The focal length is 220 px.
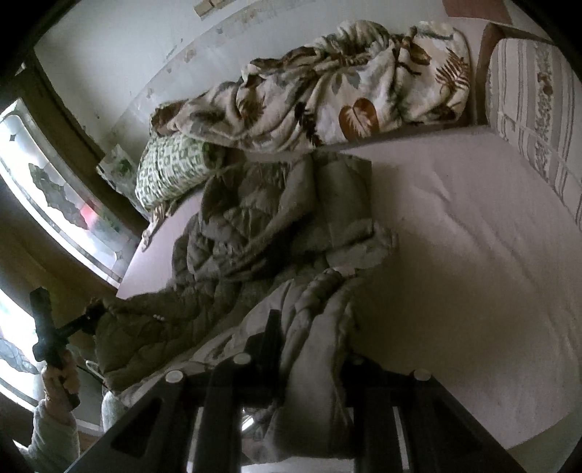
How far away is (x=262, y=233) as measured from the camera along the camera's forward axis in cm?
33.4

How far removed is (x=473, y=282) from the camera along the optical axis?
0.776 ft

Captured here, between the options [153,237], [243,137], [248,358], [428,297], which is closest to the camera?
[248,358]

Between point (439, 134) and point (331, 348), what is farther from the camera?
point (439, 134)

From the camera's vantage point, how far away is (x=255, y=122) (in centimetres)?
58.9

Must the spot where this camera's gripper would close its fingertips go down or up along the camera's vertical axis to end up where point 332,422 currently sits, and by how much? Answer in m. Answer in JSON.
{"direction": "down", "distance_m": 0.019}

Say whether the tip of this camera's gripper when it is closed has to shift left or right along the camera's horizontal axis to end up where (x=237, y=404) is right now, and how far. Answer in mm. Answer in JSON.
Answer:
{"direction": "left", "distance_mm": 20}

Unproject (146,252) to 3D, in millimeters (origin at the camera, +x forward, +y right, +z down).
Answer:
(750, -588, -13)

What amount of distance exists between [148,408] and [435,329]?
296mm

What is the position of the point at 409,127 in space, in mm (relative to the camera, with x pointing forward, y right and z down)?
(477, 313, -349)

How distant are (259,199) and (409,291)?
28.9 cm

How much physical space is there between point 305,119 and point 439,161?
0.372m

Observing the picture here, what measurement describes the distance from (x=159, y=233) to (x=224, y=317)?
0.625 m

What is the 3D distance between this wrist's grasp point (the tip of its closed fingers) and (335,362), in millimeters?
52

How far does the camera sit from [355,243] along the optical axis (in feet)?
1.087

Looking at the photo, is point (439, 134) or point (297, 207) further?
point (439, 134)

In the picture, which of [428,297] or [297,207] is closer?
[428,297]

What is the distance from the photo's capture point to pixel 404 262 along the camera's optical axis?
0.309 m

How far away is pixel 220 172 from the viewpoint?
42.8cm

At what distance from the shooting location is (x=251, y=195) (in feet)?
1.345

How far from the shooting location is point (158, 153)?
681mm

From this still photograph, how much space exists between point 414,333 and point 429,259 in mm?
115

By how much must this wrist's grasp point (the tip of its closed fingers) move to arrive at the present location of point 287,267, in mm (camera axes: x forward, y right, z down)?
(227, -11, -18)

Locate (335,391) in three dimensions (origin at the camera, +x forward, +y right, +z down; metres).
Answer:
(0.068, 0.015, 0.048)

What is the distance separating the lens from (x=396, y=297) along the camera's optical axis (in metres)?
0.284

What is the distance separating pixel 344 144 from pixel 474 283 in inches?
20.09

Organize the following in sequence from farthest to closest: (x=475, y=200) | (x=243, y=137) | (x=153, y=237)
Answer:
1. (x=153, y=237)
2. (x=243, y=137)
3. (x=475, y=200)
